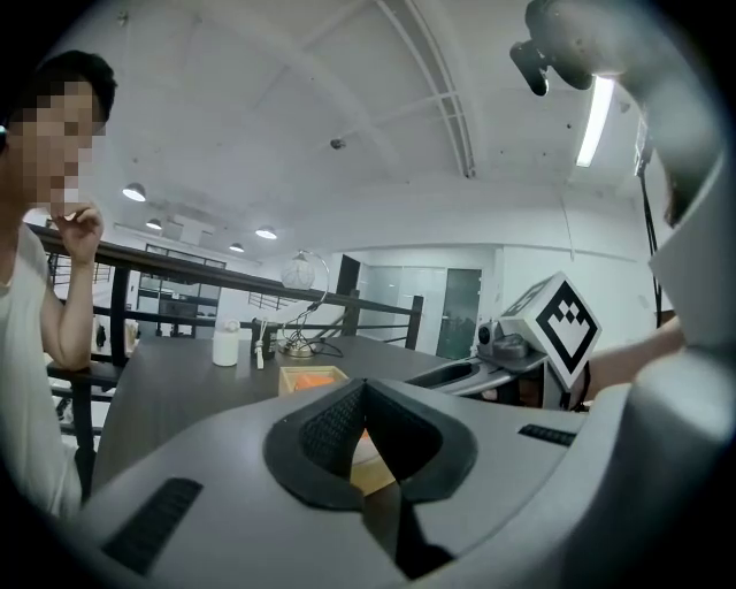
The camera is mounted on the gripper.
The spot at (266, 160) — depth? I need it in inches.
Around 94.7 inches.

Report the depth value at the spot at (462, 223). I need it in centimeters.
It's 228.1 centimeters away.

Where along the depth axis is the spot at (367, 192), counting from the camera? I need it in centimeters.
It's roughly 324.0 centimeters from the lens.

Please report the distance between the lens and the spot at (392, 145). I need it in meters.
About 2.138 meters.

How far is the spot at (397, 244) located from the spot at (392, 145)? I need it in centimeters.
Approximately 157.4 centimeters.

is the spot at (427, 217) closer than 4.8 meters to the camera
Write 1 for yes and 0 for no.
1

